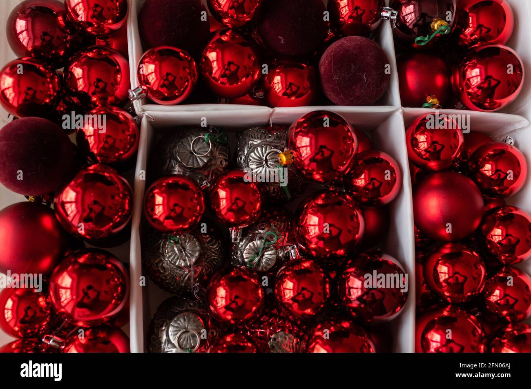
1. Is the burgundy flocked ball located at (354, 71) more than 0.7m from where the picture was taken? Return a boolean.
false
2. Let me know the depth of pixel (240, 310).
Pixel (240, 310) sits about 40.7cm away.
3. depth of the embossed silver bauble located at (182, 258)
The embossed silver bauble located at (182, 258) sits about 42.7cm away.
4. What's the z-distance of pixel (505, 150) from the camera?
I'd say 45.1cm.
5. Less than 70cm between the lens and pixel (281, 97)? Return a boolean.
true
